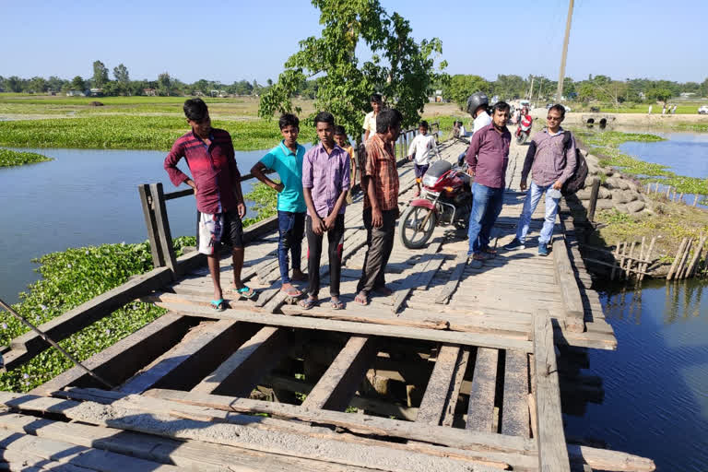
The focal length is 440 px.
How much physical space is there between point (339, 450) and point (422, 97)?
8946mm

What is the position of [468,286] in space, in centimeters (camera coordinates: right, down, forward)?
(128, 56, 494)

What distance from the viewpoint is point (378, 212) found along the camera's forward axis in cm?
401

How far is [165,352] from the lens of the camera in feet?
14.5

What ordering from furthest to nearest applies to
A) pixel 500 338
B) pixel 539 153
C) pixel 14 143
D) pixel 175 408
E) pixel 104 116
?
pixel 104 116 → pixel 14 143 → pixel 539 153 → pixel 500 338 → pixel 175 408

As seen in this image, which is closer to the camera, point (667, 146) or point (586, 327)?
point (586, 327)

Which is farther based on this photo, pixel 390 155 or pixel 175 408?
pixel 390 155

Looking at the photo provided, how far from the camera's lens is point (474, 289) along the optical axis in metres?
4.82

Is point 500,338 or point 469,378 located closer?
point 500,338

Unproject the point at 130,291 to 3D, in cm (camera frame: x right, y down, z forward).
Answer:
(-229, 57, 454)

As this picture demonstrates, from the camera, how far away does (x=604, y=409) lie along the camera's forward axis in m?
6.48

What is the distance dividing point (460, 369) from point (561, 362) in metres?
2.72

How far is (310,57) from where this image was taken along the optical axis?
8461mm

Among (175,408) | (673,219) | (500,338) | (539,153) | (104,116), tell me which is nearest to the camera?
(175,408)

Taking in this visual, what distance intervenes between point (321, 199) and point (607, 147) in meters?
35.7

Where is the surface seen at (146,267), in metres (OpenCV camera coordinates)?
(-4.05, 0.62, 8.64)

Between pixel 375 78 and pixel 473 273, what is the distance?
17.9ft

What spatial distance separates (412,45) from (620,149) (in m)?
30.8

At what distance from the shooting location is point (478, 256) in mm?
5668

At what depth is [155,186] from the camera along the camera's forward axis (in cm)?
485

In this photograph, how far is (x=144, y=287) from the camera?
15.4 ft

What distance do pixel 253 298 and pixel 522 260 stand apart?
11.4 ft

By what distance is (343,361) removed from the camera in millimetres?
3803
